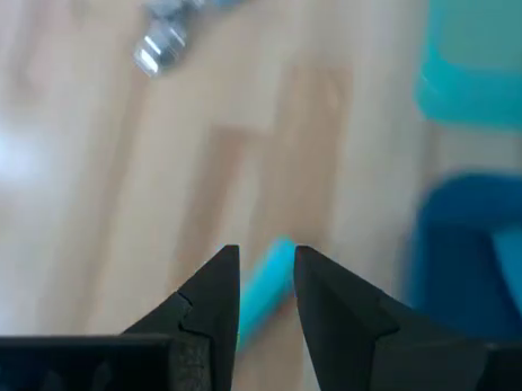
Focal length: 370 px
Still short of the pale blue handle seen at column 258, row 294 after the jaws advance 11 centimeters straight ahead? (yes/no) No
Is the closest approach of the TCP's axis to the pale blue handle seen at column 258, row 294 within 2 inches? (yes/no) No
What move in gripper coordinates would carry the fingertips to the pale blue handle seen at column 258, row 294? Right by 0.3 centimeters, then down by 6.4 centimeters, then forward by 7.4 centimeters
